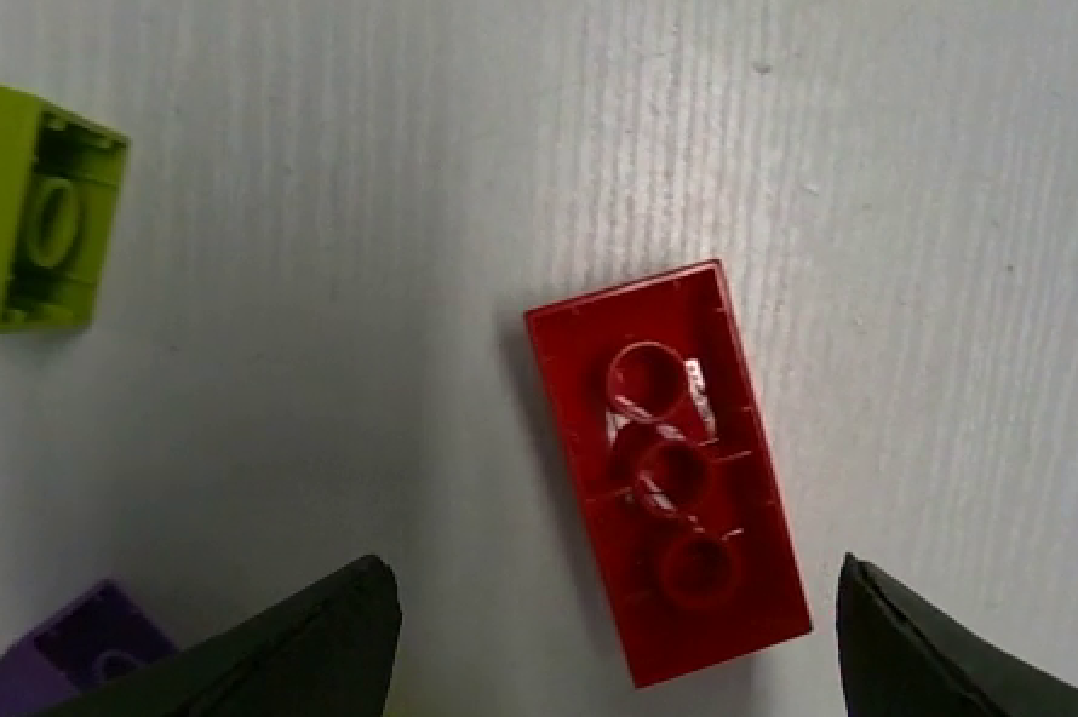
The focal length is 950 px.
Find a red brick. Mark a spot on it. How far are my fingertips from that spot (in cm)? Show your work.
Where the fingertips would meet: at (614, 580), depth ≈ 14.9 cm
Red brick: at (667, 473), depth ≈ 15.4 cm
Ahead = object depth - fingertip depth = 15.4 - 14.9 = 0.5 cm
Right of the fingertips ≈ 0.8 cm
Down from the fingertips ≈ -1.7 cm
Total distance = √(ahead² + right² + down²) = √(0.5² + 0.8² + (-1.7)²) = 1.9 cm
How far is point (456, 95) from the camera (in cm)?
15.6
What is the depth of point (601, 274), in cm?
16.5
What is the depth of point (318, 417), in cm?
16.2
